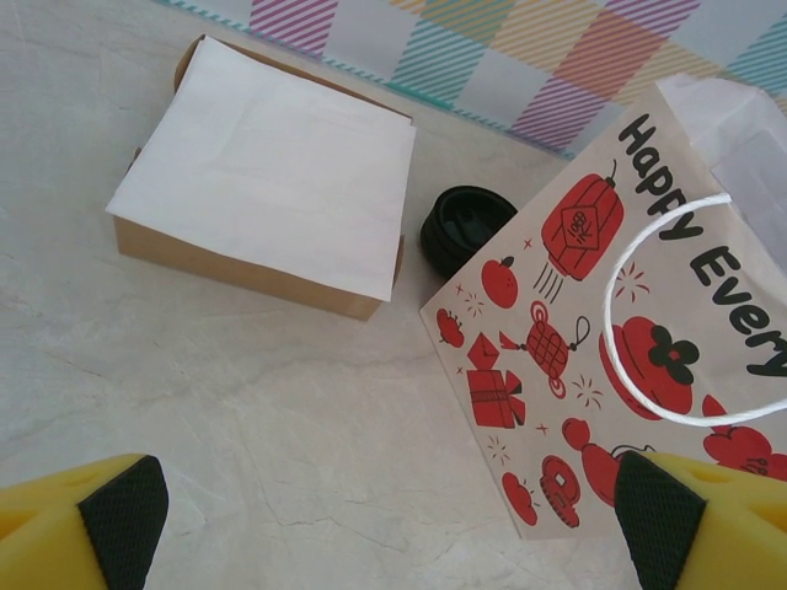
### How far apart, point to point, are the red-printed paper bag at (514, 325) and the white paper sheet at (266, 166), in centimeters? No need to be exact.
23 centimeters

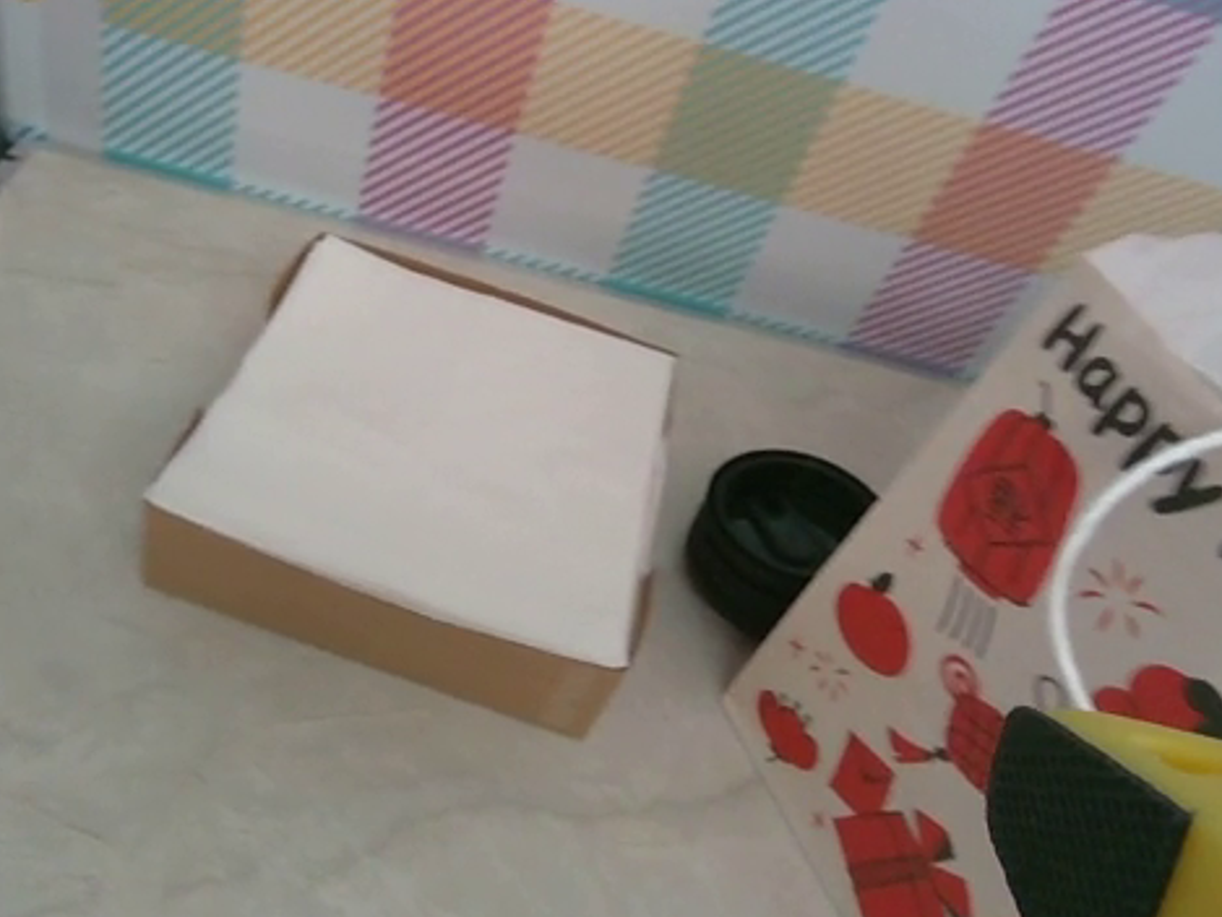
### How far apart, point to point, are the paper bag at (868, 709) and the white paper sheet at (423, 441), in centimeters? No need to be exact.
21 centimeters

